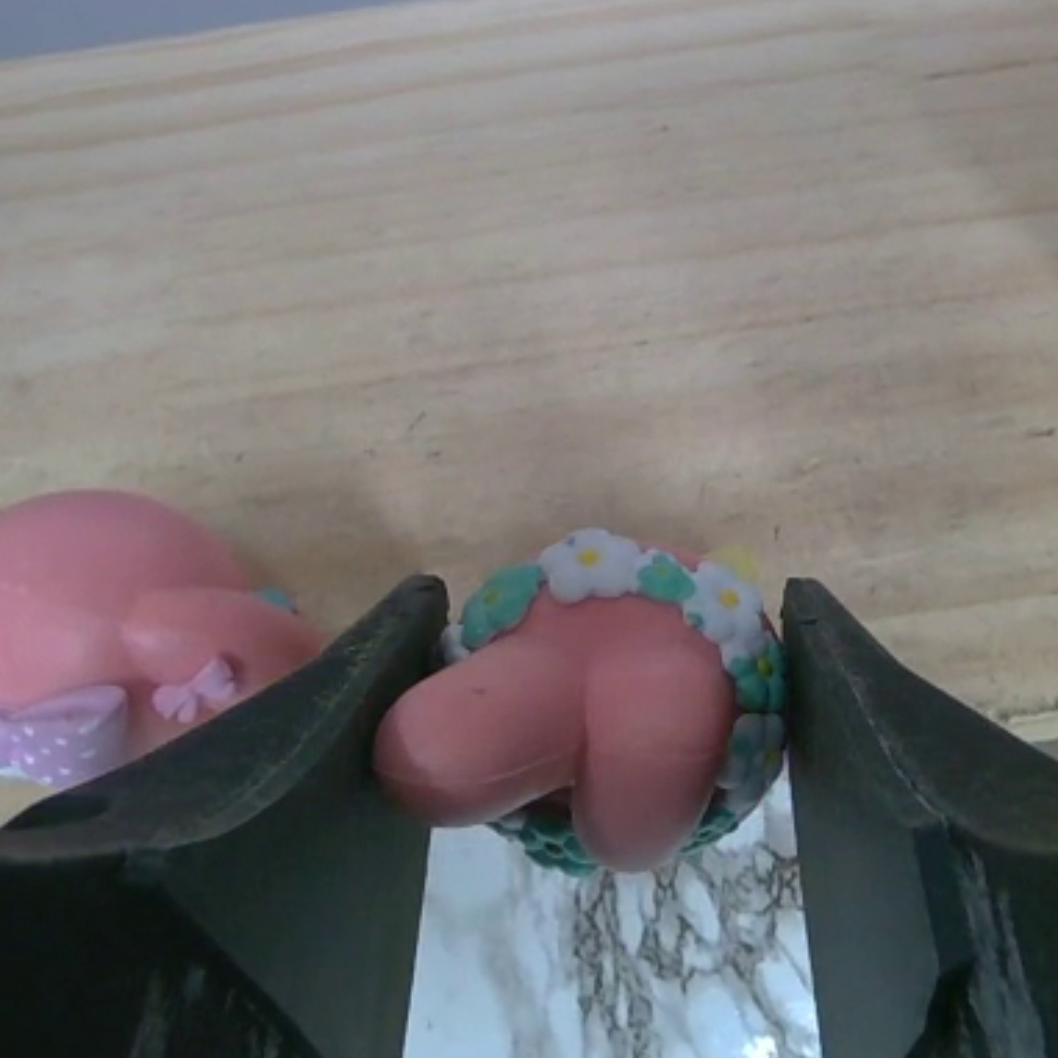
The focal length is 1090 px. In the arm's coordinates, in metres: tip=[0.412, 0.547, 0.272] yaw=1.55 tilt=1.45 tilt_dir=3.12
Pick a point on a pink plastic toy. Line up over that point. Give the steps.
Pink plastic toy: pixel (601, 720)
Spot straight below the gripper: (615, 605)
Gap right in the picture ≈ 0.003 m
Gap up in the picture ≈ -0.027 m
Picture right, in the arm's axes = (cos(yaw), sin(yaw)) = (cos(1.55), sin(1.55)) = (0.021, 1.000)
Picture up, in the arm's axes = (-sin(yaw), cos(yaw)) = (-1.000, 0.021)
Move = gap right × picture right + gap up × picture up = 0.003 × (0.021, 1.000) + (-0.027) × (-1.000, 0.021) = (0.027, 0.002) m
New position = tip + move = (0.412, 0.547) + (0.027, 0.002) = (0.439, 0.549) m
Distance to move = √(0.027² + 0.002²) = 0.027 m
Already lined up (within 0.02 m)? 0.027 ≥ 0.02, so no
